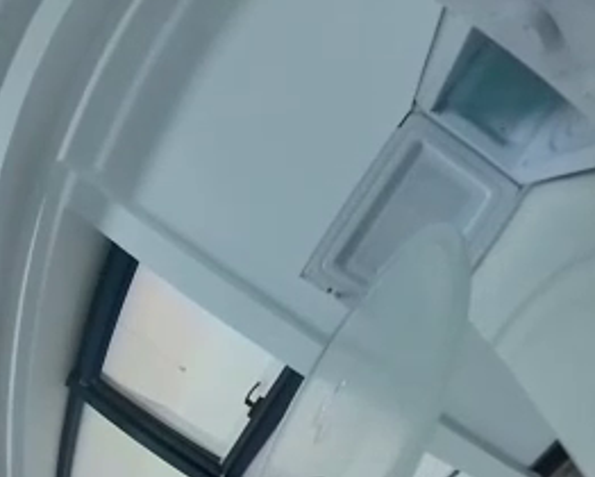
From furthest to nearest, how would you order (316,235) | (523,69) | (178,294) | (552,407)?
(178,294)
(316,235)
(523,69)
(552,407)

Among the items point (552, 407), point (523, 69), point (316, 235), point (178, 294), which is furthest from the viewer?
point (178, 294)

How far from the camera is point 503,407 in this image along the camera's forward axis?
76.1 centimetres

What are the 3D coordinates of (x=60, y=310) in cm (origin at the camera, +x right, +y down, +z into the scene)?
(-93.3, 23.7, 122.9)

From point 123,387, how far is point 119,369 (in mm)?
93

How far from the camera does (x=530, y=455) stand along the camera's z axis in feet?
2.445

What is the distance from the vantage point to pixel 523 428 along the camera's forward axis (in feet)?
2.452

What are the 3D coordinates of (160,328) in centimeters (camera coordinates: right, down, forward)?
(-56.7, 34.5, 135.0)

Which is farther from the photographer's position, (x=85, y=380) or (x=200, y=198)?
(x=85, y=380)

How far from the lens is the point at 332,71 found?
83.0 cm

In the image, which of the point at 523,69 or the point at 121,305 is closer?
the point at 523,69

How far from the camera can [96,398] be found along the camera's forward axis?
141.6cm

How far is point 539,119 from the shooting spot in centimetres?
50.8

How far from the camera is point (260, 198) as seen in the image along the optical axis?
35.53 inches

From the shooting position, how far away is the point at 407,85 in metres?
0.784

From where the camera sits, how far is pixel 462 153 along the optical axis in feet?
1.766

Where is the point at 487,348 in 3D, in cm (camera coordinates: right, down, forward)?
(48.8, 27.4, 76.3)

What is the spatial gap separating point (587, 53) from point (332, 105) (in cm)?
70.5

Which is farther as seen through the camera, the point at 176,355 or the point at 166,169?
the point at 176,355

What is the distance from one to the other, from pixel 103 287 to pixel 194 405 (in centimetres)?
62.2

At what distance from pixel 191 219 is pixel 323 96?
18.43 inches

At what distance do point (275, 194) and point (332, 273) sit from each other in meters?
0.379

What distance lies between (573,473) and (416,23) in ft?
4.350
